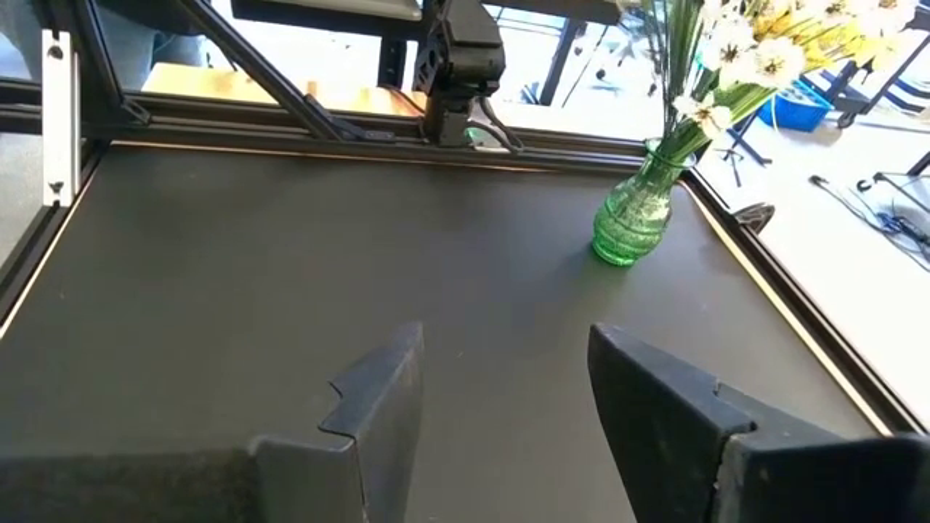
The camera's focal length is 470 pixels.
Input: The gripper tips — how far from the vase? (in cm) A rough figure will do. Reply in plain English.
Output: Distance from the fingertips to the vase: 43 cm.
